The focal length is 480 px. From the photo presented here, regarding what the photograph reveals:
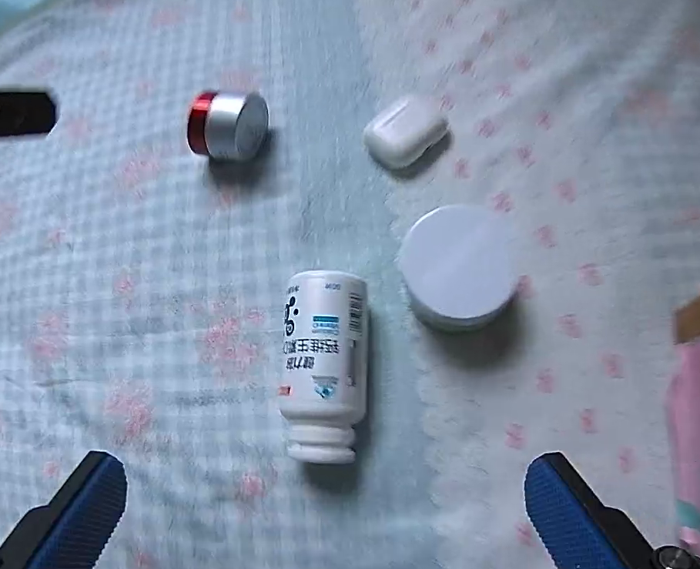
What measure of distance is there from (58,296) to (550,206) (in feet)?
1.256

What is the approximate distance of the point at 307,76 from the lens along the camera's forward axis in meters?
0.362

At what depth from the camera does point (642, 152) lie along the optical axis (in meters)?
0.298

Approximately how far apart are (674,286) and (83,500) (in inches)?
13.44

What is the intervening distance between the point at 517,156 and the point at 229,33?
28.5 cm

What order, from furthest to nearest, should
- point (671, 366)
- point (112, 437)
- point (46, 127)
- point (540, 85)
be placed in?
point (540, 85) > point (112, 437) > point (671, 366) > point (46, 127)

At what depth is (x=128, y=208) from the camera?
0.349 meters

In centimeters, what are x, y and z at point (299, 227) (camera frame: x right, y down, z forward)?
(-3.5, -3.9, 32.1)

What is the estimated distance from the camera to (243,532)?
26.2 cm

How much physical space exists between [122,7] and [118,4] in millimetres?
14

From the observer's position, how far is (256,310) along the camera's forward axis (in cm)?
30.8

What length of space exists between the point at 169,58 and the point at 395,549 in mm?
453

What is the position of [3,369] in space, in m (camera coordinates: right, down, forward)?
(-0.300, 0.068, 0.324)

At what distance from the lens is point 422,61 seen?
0.350 meters

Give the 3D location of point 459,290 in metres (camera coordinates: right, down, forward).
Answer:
(0.060, 0.003, 0.254)

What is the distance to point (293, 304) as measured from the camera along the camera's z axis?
0.873 feet

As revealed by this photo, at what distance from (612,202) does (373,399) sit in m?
0.215

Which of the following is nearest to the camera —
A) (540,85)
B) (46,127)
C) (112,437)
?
(46,127)

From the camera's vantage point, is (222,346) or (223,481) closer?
(223,481)

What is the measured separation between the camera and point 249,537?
26.1 cm

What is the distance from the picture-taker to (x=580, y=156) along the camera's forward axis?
0.305 m

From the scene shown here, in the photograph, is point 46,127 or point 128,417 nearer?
point 46,127

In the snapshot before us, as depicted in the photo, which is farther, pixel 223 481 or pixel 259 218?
pixel 259 218
